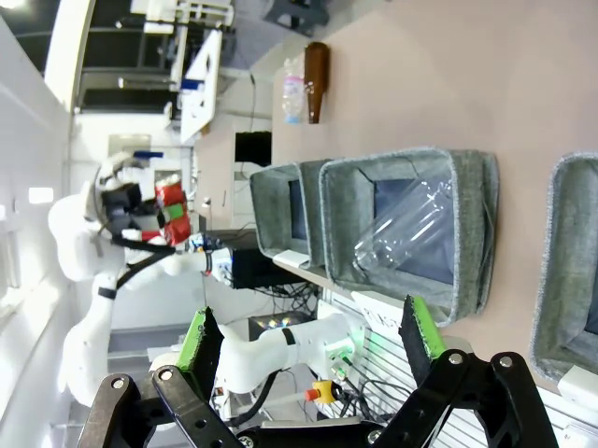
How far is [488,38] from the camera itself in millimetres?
367

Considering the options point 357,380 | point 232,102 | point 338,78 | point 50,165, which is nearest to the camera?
point 338,78

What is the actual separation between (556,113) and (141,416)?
1.481ft

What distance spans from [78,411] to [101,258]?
384.6 centimetres

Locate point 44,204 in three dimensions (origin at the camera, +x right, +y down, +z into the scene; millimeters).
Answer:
(-3197, -313, 3327)

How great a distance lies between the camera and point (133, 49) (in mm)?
4523

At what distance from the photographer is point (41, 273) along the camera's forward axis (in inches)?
121.04

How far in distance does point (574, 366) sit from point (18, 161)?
12.982 feet

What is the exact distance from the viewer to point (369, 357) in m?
0.856

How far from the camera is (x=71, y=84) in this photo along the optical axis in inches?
154.24

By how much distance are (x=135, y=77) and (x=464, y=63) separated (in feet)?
18.575

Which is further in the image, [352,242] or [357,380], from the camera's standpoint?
[357,380]

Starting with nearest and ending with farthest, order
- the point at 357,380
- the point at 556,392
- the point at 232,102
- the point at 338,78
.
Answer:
the point at 556,392, the point at 338,78, the point at 357,380, the point at 232,102

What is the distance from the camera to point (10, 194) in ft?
7.658

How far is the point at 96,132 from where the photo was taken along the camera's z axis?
457.5cm

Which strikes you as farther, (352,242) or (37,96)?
(37,96)

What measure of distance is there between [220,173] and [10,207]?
2195 mm

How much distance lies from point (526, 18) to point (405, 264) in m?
0.422

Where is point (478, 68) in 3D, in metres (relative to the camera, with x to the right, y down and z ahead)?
(0.244, -0.224, 0.390)

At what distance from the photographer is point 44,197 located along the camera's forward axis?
3.314 metres

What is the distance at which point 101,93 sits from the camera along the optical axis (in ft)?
14.706

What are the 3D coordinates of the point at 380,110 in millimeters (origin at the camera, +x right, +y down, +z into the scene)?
(141, -218, 581)

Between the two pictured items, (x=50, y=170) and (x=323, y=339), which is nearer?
(x=323, y=339)
